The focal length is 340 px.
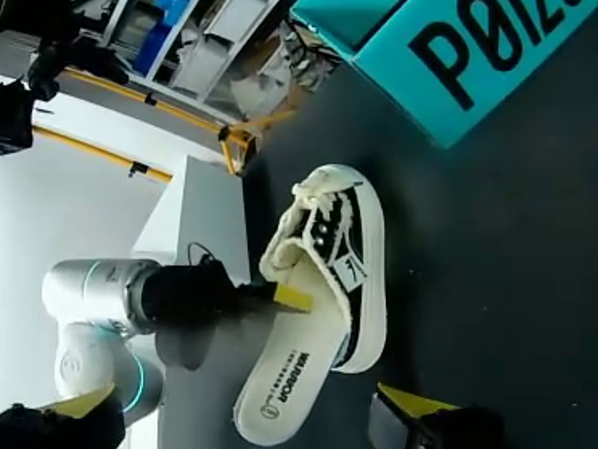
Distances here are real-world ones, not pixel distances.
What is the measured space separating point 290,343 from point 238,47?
7.571 feet

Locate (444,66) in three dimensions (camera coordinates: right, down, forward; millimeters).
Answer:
(139, -149, 271)

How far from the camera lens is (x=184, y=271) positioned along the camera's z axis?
1.170 feet

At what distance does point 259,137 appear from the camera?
2526 mm

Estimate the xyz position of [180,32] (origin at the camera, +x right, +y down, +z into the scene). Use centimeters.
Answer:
(-75.6, -137.8, 200.1)

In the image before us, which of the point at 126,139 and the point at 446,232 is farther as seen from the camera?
the point at 126,139

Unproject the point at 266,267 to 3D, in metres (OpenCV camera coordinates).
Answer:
(-0.036, 0.047, 0.367)

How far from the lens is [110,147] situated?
1932mm

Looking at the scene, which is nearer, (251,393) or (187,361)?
(251,393)

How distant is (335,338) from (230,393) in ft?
0.98

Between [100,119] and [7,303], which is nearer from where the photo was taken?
[7,303]

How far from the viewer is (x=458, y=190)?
0.32 m

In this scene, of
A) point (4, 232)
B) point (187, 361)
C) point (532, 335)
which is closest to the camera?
point (532, 335)

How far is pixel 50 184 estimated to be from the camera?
1.53 m

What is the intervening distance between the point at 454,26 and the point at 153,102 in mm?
2167

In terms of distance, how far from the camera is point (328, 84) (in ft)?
2.01

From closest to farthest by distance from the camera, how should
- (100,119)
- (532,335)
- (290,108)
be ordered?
(532,335) → (100,119) → (290,108)

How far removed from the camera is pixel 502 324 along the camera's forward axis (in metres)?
0.24

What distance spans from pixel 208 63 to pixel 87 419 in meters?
2.49

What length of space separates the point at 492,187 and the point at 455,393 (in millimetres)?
190

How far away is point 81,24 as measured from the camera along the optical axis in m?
2.07

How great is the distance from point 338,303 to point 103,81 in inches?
90.28

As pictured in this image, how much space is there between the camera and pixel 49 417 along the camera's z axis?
6.0 centimetres
